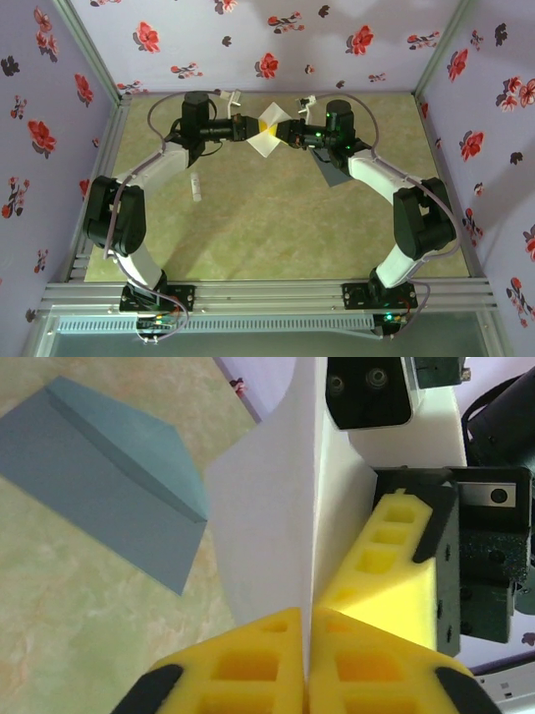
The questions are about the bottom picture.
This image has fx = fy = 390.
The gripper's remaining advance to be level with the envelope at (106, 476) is 26.5 centimetres.
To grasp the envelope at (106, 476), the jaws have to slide left.
